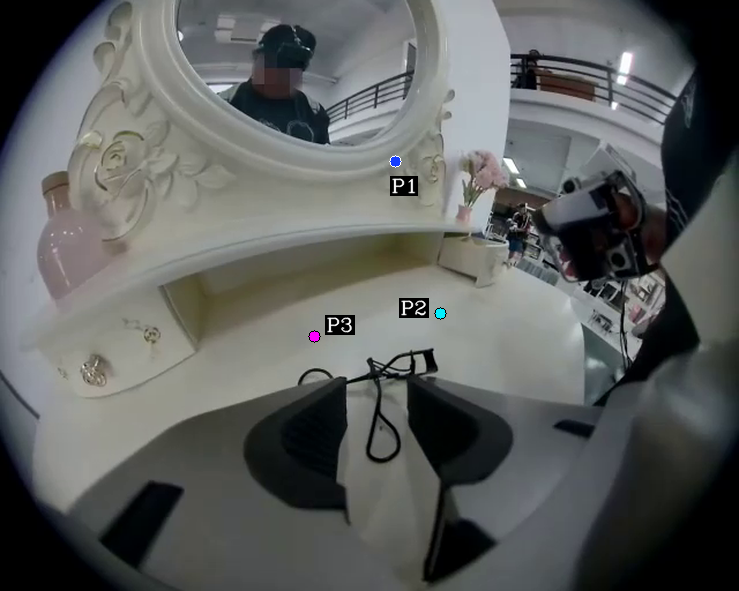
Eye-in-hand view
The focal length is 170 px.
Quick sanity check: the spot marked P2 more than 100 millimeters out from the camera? yes
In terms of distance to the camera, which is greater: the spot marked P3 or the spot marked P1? the spot marked P1
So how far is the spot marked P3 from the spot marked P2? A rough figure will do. 156 millimeters
